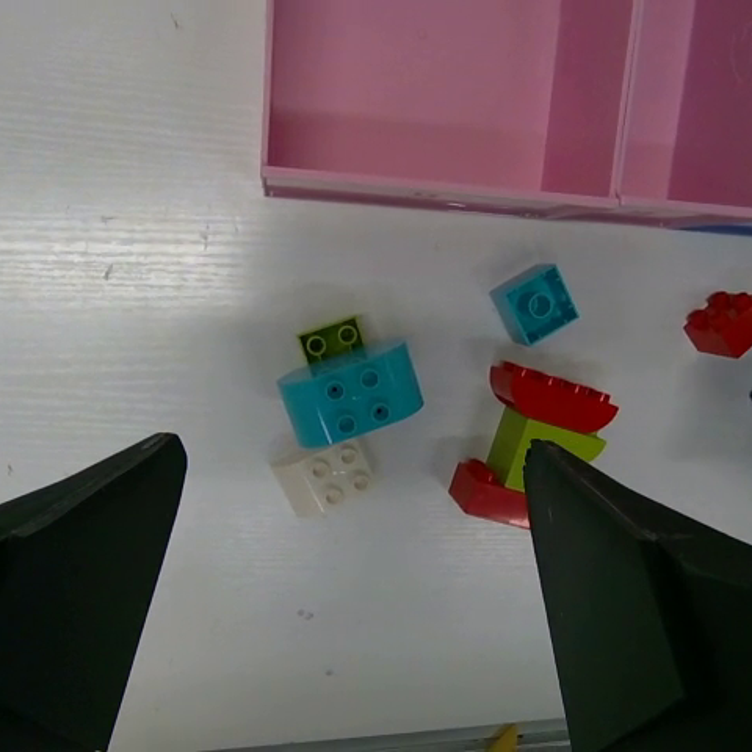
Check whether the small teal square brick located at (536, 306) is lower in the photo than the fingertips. nope
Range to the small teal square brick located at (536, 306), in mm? roughly 328mm
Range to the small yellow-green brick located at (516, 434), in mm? roughly 322mm
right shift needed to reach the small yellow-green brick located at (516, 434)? yep
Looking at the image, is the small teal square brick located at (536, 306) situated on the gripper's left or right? right
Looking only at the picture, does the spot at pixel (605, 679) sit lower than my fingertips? yep
